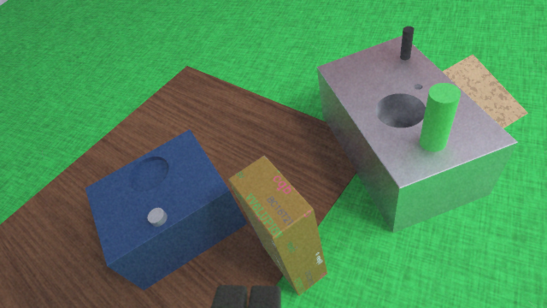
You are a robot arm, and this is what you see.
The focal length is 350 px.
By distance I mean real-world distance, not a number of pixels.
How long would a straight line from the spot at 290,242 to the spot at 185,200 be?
11 cm.

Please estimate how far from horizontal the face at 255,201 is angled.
0°.

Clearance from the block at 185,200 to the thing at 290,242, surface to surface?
3 cm.

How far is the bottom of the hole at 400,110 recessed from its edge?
3 cm.

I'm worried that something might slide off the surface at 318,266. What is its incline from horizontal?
90°.

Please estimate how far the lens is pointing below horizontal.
50°.

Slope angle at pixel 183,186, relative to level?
0°.

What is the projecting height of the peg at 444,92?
5 cm.

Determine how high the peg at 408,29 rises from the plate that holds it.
3 cm.

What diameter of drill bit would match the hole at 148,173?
4 cm.

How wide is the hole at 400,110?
4 cm.

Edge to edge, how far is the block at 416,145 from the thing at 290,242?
6 cm.

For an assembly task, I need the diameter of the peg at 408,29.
1 cm.

